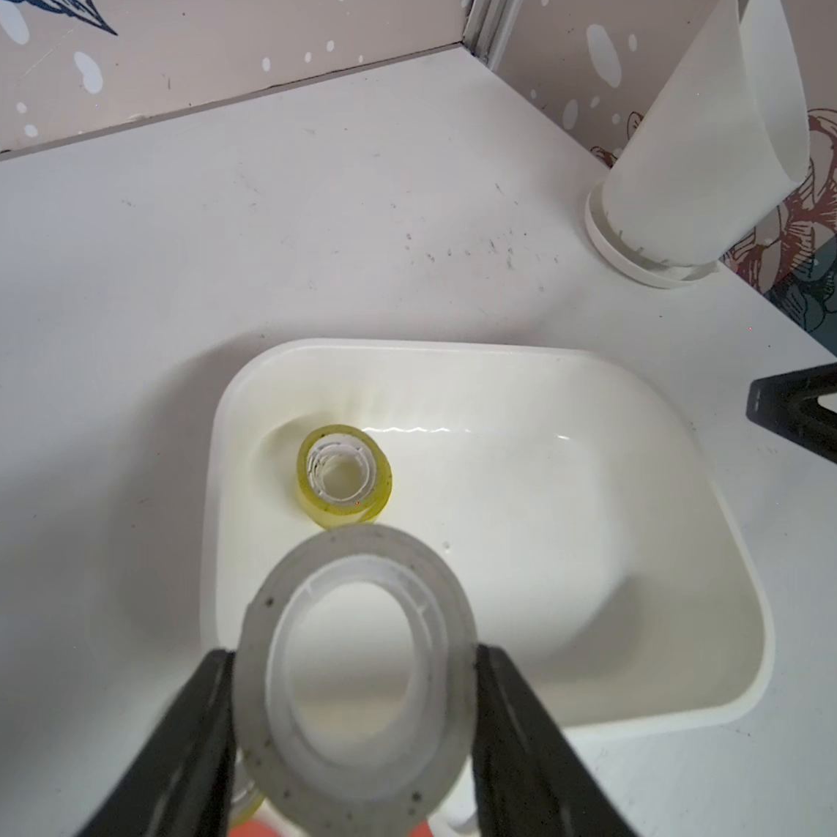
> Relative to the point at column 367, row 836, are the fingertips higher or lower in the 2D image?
higher
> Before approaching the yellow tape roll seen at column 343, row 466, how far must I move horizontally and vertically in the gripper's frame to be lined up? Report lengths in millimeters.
7 left, then 59 down
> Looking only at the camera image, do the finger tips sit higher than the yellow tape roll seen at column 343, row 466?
no
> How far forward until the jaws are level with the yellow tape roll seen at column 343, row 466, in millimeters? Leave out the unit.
146
